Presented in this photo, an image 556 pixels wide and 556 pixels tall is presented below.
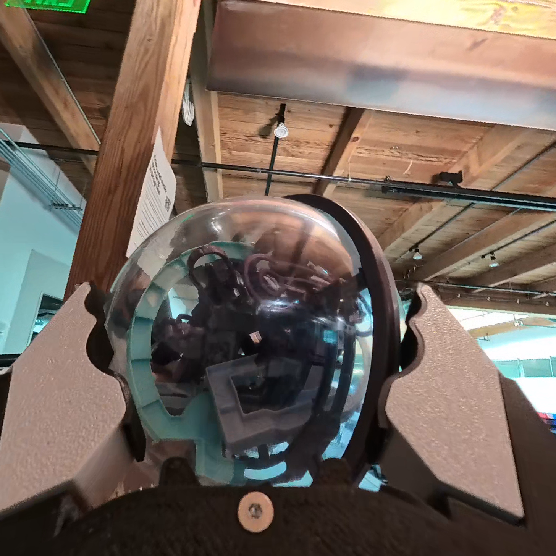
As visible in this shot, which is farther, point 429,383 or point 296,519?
point 429,383

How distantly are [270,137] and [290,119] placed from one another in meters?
0.282

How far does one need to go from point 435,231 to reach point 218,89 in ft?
13.739

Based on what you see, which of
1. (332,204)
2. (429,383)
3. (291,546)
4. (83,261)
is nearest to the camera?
(291,546)

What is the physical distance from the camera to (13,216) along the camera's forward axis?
286.5 cm

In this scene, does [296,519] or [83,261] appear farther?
[83,261]

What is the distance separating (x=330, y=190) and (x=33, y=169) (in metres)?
2.918

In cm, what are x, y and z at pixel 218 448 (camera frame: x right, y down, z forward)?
(-2.2, 6.2, 10.7)

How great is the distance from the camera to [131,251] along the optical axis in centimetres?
81.8

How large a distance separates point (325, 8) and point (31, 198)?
127.00 inches

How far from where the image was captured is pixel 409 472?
63 millimetres

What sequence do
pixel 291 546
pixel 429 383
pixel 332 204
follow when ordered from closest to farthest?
pixel 291 546, pixel 429 383, pixel 332 204

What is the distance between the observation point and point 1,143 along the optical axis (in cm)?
246.1

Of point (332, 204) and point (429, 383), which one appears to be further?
point (332, 204)

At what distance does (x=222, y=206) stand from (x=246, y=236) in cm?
2.3

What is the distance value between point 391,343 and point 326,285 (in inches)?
1.30

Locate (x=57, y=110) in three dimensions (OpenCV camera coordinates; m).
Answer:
(-1.804, -1.358, 2.477)

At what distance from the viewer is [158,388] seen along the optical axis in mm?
114

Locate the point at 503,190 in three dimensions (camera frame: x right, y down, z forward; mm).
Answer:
(2511, -958, 3730)

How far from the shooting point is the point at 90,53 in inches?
91.48

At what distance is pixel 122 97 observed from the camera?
1012 mm

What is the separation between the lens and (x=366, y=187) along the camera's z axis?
3.747 m

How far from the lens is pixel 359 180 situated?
295.2 cm
